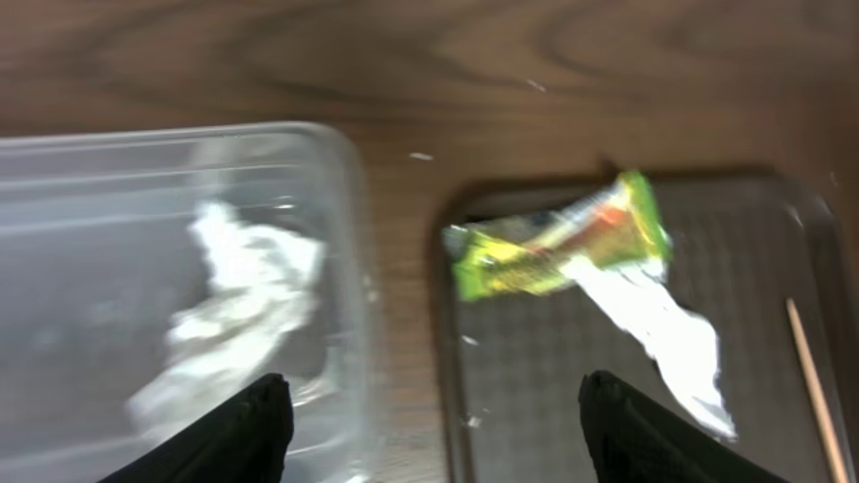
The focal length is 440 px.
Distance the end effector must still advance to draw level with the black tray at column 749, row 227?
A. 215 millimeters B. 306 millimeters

A

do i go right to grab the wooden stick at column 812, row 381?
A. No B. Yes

B

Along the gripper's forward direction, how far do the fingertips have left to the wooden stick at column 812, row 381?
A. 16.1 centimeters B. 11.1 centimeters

A

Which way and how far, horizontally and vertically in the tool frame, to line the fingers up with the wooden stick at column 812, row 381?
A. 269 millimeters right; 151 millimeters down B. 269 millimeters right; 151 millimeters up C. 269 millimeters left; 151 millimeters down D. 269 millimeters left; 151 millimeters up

A

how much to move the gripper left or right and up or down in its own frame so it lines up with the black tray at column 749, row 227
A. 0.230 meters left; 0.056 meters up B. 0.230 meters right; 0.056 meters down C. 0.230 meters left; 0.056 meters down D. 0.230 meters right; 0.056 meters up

B

